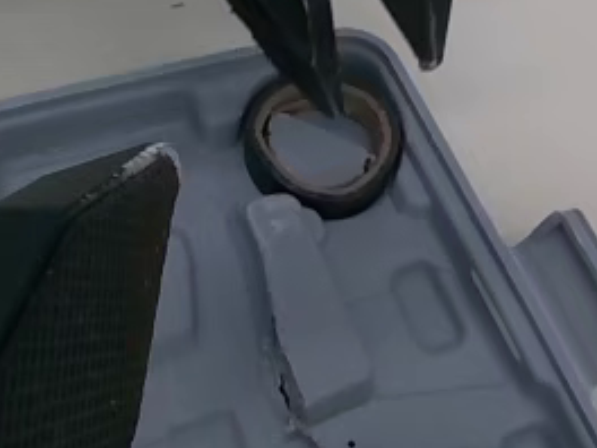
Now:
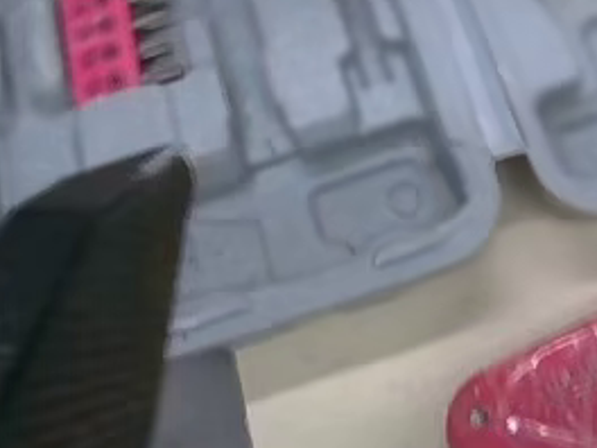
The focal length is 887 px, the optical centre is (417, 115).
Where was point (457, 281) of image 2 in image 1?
out of view
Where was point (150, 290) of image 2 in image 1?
on the gripper
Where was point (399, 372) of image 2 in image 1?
out of view
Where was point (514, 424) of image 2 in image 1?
out of view
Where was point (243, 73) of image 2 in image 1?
out of view
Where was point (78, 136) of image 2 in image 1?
out of view
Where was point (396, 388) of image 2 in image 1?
out of view
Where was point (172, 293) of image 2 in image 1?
on the gripper
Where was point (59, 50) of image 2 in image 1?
out of view
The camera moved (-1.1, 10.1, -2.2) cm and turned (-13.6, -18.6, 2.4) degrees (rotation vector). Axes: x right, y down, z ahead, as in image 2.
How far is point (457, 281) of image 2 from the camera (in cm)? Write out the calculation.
Match in image 1: out of view, so can't triangulate
Estimated depth ≈ 19.3 cm
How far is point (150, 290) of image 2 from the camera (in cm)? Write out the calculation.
Match in image 1: it moves with the camera, so can't triangulate
Estimated depth ≈ 8.3 cm
